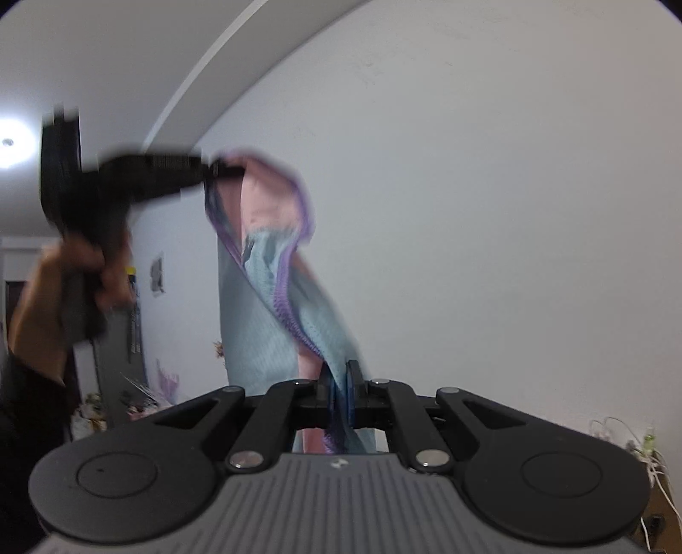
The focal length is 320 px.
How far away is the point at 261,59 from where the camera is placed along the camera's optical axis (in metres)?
1.317

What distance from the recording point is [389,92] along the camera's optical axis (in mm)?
947

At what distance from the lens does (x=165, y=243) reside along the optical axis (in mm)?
2210

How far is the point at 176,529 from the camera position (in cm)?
3.3

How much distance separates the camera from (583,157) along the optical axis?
59.1 centimetres

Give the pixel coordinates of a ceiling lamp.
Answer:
(9,143)

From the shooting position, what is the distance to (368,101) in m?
1.003

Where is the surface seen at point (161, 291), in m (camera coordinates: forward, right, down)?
(2.252, -1.455, -0.001)

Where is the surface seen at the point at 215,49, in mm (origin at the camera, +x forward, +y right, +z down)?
(1206, -669, -1267)

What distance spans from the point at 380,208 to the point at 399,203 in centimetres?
7.1

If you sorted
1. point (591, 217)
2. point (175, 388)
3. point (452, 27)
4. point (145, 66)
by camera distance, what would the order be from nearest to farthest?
1. point (591, 217)
2. point (452, 27)
3. point (145, 66)
4. point (175, 388)

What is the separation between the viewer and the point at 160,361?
232.6cm

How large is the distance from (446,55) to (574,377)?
105.2 cm

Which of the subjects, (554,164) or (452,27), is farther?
(452,27)

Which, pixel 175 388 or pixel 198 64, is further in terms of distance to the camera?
pixel 175 388

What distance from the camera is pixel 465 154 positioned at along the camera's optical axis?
0.808m

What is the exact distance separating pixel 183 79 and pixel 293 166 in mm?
1059

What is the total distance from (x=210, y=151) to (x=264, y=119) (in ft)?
1.789
